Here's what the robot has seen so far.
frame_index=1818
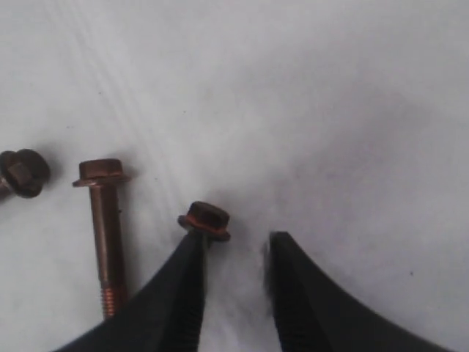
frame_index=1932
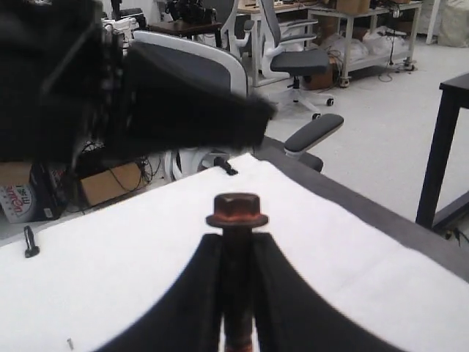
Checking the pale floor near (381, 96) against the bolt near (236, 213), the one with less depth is the bolt.
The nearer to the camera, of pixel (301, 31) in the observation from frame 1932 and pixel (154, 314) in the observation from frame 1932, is pixel (154, 314) in the observation from frame 1932.
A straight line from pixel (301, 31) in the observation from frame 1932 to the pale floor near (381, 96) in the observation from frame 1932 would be 88.9 cm long.
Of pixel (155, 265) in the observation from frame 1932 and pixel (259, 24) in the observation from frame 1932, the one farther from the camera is pixel (259, 24) in the observation from frame 1932.
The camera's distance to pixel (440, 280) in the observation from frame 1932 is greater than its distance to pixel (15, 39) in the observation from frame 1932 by 36.7 cm.
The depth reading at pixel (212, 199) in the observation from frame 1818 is 14.8 cm.
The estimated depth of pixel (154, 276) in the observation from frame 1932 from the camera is 54.4 cm.
